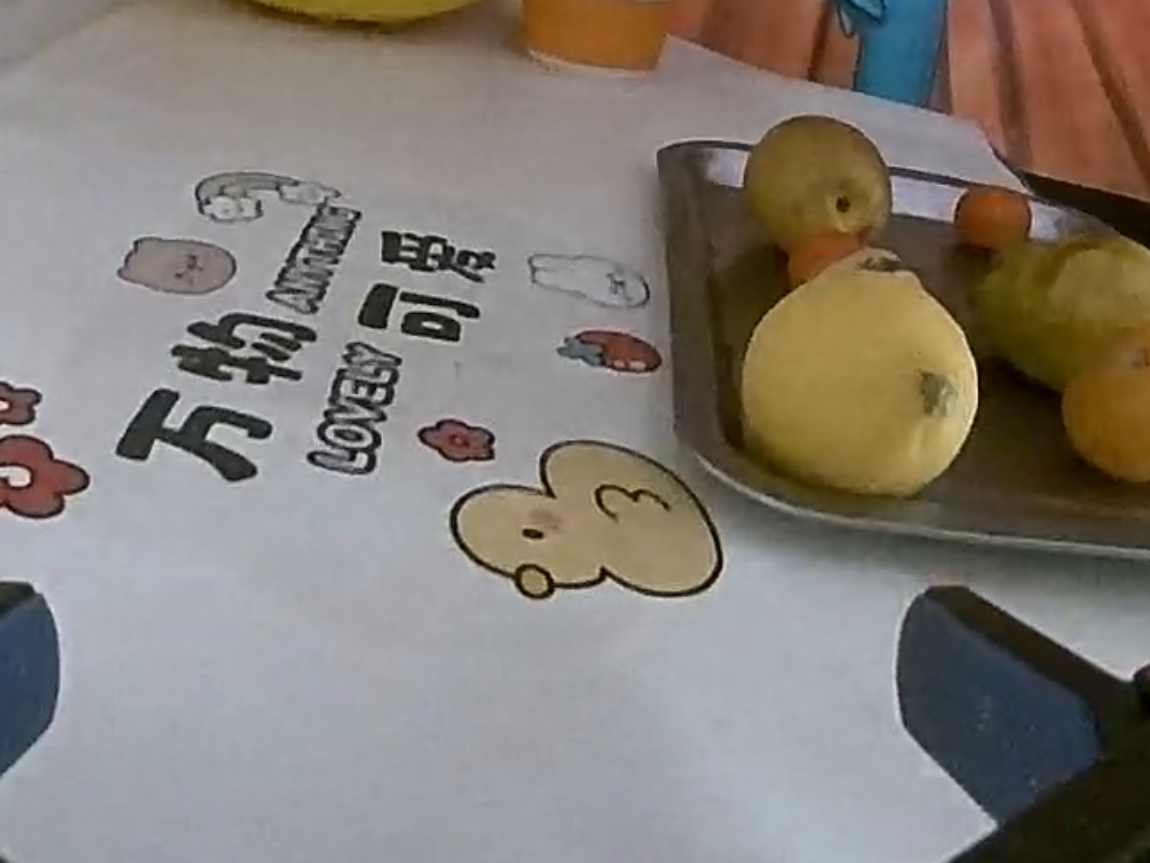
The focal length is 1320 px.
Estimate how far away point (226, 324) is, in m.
0.343
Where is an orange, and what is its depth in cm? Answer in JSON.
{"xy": [1142, 411], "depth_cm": 32.3}
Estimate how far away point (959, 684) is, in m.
0.119
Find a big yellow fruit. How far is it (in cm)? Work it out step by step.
Location: (856, 372)
Endpoints: (776, 304), (940, 474)
Apparent span = √((940 - 776)² + (474 - 304)²) = 236 px
Real span ≈ 5.5 cm
Depth = focal length × real span / apparent span = 1320 × 5.5 / 236 = 30.8 cm
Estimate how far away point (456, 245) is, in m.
0.427
